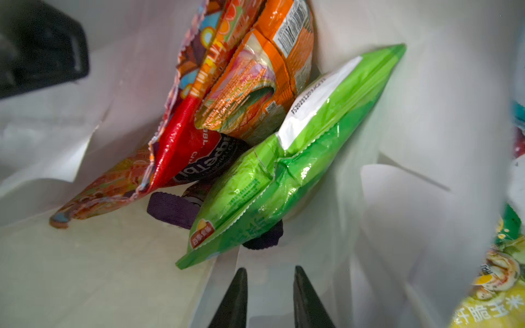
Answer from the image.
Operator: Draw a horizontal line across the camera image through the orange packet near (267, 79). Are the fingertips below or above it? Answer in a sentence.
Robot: The fingertips appear below the orange packet near (267, 79) in the camera image.
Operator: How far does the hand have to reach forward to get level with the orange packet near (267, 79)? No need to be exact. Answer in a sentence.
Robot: Only counting the approach direction, the orange packet near (267, 79) is forward of the fingertip plane by 7 centimetres.
